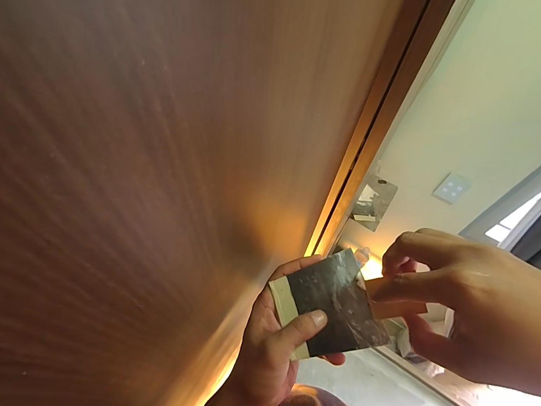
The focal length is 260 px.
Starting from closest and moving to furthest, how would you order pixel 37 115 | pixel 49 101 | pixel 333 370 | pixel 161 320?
pixel 161 320 → pixel 37 115 → pixel 49 101 → pixel 333 370

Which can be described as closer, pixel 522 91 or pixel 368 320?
pixel 368 320

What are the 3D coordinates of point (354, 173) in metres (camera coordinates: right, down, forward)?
(0.131, -0.046, 0.397)

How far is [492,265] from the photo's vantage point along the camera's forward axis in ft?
0.566

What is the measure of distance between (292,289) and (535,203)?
3.571 ft

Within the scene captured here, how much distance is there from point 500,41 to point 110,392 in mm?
1437

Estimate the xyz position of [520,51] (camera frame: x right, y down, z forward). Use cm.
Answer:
(89.6, -54.4, 92.0)

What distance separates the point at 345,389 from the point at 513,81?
1.586 meters

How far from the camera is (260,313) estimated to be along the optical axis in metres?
0.277

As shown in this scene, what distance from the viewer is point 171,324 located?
0.149m

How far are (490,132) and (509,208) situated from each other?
0.311 m

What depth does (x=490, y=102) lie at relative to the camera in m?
1.019

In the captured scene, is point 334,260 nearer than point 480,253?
No

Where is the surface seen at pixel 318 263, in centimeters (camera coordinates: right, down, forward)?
(5.5, 6.9, 29.2)

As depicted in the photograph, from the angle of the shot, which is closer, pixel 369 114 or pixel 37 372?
pixel 37 372

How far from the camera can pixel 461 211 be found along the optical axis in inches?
44.45

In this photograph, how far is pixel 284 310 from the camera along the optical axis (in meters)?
0.278

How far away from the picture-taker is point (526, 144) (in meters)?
0.914

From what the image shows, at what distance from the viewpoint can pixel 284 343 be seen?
0.242m

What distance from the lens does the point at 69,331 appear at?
0.081 m

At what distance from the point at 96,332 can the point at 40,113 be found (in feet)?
0.738

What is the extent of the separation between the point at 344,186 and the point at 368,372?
144.8cm

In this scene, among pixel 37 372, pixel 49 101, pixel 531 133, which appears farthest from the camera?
pixel 531 133
